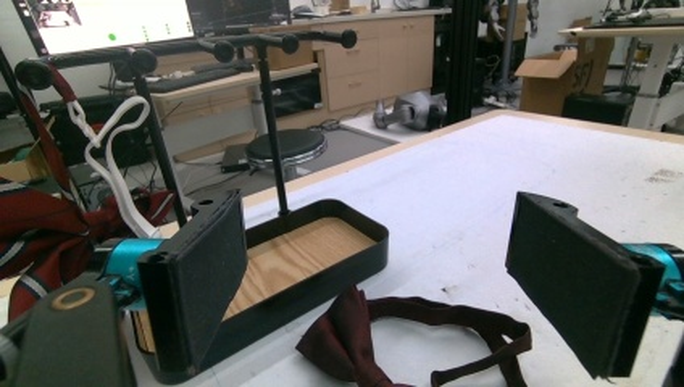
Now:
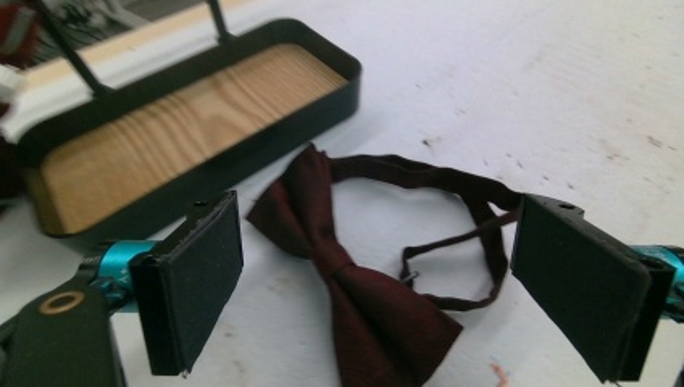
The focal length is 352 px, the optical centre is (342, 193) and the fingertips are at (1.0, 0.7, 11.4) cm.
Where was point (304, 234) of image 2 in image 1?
[347, 355]
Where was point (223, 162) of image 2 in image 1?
[278, 303]
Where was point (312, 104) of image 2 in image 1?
[349, 257]
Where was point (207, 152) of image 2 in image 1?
[266, 295]
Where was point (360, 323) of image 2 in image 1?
out of view
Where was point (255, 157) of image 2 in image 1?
[305, 299]
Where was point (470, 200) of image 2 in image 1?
[485, 334]
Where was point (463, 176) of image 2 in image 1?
[476, 312]
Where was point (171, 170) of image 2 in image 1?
[237, 308]
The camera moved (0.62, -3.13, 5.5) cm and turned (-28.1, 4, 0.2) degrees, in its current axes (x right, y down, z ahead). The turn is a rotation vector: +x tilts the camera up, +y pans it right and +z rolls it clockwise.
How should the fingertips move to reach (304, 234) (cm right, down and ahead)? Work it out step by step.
In image 1: (347, 355)
Lens distortion: small
Without the rotation = (347, 355) rotated by (28.1, -4, -0.2) degrees = (323, 172)
Disparity in y = 172 - 234 = -62 px
Pixels from centre = 172 - 193 = -21 px
Depth = (focal length * move down - pixels from centre * move ahead) / disparity = (352 * (-3.13) - (-21) * 5.5) / (-62) = (-1101.76 - (-115.5)) / (-62) = -986.26 / (-62) = 15.9 cm
Right of the camera = (x - centre x) * depth / focal length = (304 - 342) * 15.9 / 352 = -1.7 cm
Down from the camera = (y - centre y) * depth / focal length = (234 - 193) * 15.9 / 352 = 1.9 cm
Offset = (right, down, depth) - fingertips = (-1.7, 1.9, 15.9) - (1.0, 0.7, 11.4) = (-2.7, 1.2, 4.5) cm
Would the fingertips close on that exact spot? no
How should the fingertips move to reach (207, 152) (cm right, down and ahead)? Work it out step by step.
In image 1: (266, 295)
Lens distortion: small
Without the rotation = (266, 295) rotated by (28.1, -4, -0.2) degrees = (241, 119)
Disparity in x = 241 - 207 = 34 px
Pixels from centre = 241 - 342 = -101 px
Depth = (focal length * move right - pixels from centre * move ahead) / disparity = (352 * 0.62 - (-101) * 5.5) / 34 = (218.24 - (-555.5)) / 34 = 773.74 / 34 = 22.8 cm
Right of the camera = (x - centre x) * depth / focal length = (207 - 342) * 22.8 / 352 = -8.7 cm
Down from the camera = (y - centre y) * depth / focal length = (152 - 193) * 22.8 / 352 = -2.7 cm
Offset = (right, down, depth) - fingertips = (-8.7, -2.7, 22.8) - (1.0, 0.7, 11.4) = (-9.7, -3.4, 11.4) cm
Would the fingertips close on that exact spot? no
